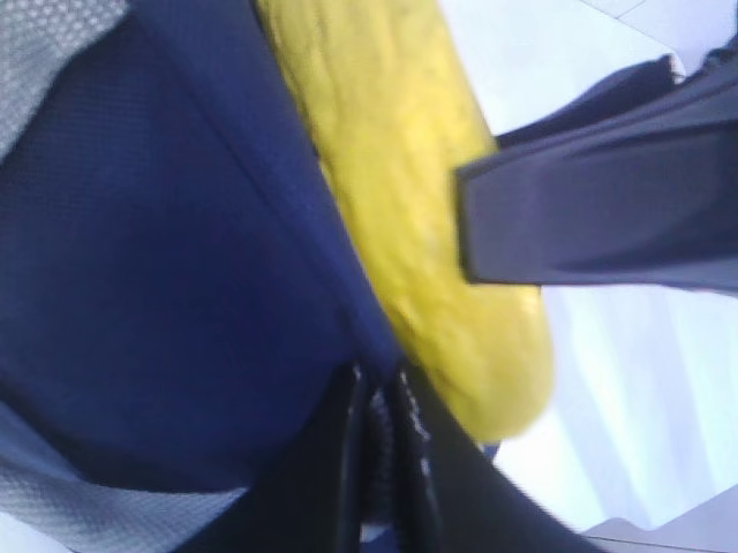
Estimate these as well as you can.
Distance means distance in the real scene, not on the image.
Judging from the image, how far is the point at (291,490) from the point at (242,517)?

A string stretched from the point at (291,490) to the point at (242,517) would measure 0.3 in.

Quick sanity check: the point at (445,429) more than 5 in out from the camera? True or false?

false

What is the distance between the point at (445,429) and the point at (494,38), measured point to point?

The distance from the point at (445,429) to the point at (494,38) is 19.2 in.

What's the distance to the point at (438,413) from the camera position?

Seen from the camera, the point at (438,413) lies at a depth of 3.8 in.

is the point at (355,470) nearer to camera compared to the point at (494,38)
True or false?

true

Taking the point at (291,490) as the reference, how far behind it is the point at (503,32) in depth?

The depth gap between the point at (291,490) and the farther point at (503,32) is 17.6 in.

